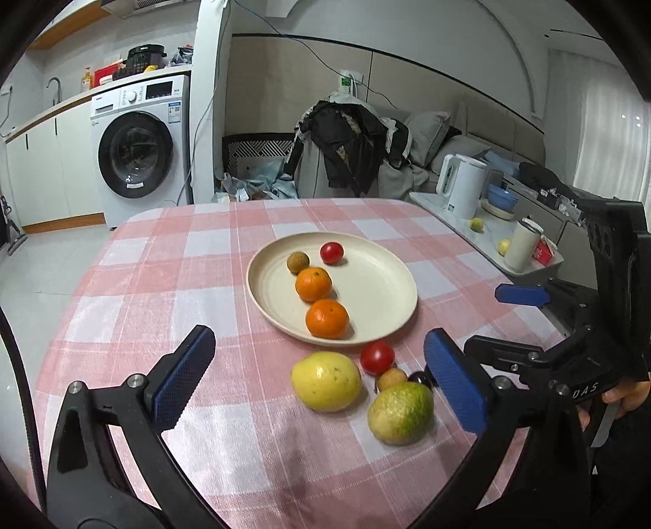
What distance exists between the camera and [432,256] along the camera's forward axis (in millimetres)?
389

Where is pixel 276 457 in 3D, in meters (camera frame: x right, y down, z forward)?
(-0.030, 0.146, 0.135)

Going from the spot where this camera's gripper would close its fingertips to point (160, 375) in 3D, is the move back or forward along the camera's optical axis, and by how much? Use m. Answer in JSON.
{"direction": "back", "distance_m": 0.064}

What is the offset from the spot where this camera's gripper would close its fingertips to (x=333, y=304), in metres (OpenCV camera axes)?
(0.015, 0.011, 0.100)

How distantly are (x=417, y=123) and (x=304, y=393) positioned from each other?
1.64m

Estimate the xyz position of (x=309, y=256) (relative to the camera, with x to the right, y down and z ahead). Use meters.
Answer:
(-0.012, 0.003, 0.343)

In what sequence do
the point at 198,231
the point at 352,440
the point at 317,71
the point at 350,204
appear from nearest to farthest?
the point at 352,440 → the point at 198,231 → the point at 350,204 → the point at 317,71

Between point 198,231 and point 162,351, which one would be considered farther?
point 198,231

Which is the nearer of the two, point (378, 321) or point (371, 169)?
point (378, 321)

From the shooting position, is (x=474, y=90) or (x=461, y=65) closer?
(x=461, y=65)

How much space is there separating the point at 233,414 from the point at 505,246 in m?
0.75

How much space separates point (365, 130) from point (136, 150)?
1278 mm

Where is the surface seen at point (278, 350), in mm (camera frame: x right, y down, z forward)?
(-37, 90, 219)

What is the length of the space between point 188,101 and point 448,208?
50.60 inches

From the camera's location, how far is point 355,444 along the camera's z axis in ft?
0.49

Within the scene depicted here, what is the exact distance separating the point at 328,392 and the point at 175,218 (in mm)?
413

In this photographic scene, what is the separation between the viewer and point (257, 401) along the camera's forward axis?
6.80 inches

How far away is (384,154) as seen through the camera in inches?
46.33

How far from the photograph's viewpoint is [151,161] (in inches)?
43.12

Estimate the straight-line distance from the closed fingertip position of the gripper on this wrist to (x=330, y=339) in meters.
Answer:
0.10

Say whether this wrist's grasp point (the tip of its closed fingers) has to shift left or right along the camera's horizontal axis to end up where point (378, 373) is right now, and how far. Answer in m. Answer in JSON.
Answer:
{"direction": "right", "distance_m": 0.052}

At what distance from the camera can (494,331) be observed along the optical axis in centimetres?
25.2

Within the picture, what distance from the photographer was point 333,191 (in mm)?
1115

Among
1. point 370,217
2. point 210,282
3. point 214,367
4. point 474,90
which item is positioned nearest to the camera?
point 214,367

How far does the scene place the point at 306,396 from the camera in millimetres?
154

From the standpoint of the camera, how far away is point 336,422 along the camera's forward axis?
164 millimetres

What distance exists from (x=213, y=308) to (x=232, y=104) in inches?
65.06
